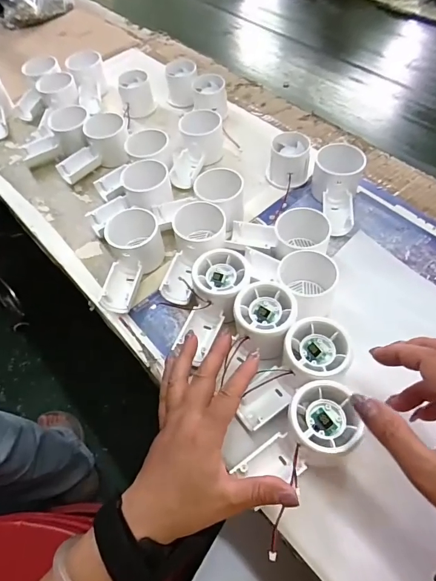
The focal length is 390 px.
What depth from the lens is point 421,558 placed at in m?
0.299

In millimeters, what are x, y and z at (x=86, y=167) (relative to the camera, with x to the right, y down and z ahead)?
(-187, -175, 557)

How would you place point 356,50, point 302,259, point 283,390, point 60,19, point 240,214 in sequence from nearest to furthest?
point 283,390, point 302,259, point 240,214, point 60,19, point 356,50

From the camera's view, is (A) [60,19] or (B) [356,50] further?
(B) [356,50]

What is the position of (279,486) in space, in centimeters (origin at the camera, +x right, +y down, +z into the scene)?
(4.3, 13.7, 27.5)

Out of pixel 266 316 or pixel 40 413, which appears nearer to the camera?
pixel 266 316

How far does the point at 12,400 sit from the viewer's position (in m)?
1.153

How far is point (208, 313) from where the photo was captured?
1.340 ft

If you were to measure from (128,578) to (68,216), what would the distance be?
418 mm

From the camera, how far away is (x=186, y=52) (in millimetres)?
756

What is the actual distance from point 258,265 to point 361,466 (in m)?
0.222

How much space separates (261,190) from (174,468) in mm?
369

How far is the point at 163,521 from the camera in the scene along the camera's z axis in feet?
0.939

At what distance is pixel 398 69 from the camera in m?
1.336

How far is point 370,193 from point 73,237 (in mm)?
389

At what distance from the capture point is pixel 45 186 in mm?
570

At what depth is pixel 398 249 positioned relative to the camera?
0.460 meters

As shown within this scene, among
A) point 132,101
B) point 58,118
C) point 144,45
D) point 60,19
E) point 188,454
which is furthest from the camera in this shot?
point 60,19

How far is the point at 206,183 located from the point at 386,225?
0.226m

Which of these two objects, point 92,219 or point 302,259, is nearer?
point 302,259

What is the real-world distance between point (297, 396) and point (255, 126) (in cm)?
43.5

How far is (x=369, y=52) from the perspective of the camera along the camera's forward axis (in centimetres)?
137.4

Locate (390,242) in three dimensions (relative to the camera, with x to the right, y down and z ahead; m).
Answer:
(0.206, -0.057, 0.468)
